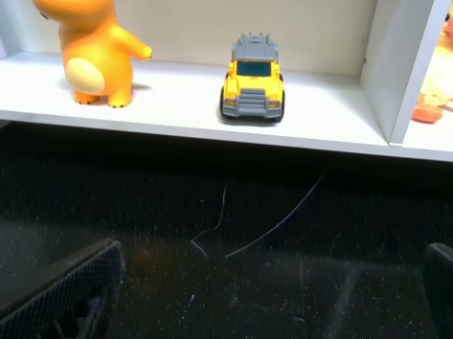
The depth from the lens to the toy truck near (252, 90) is 28.6 centimetres.
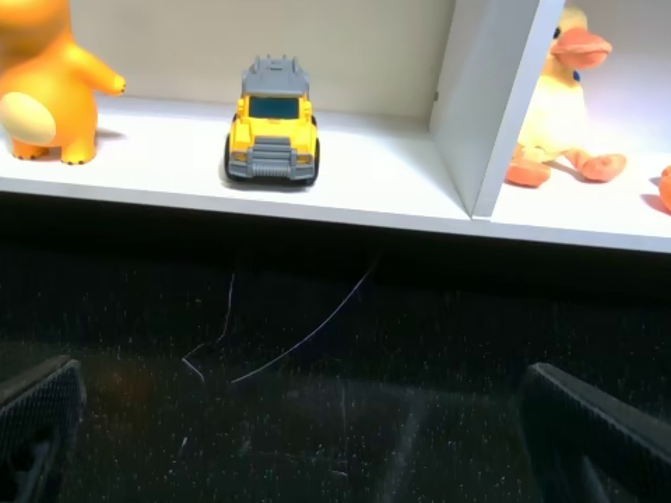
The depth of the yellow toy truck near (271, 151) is 28.7 centimetres.
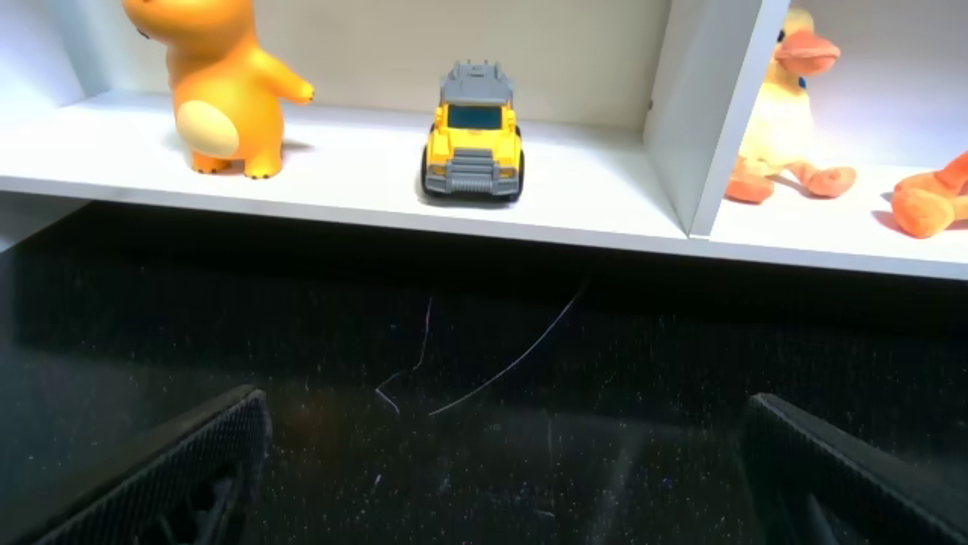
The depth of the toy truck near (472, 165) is 28.7 centimetres.
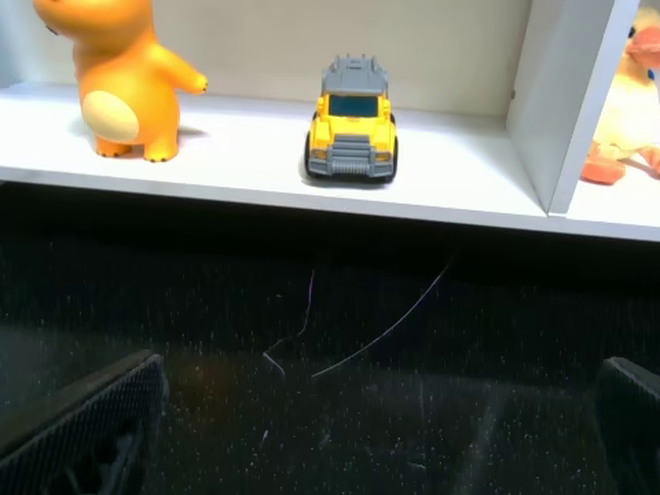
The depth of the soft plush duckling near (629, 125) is 33.2 centimetres.
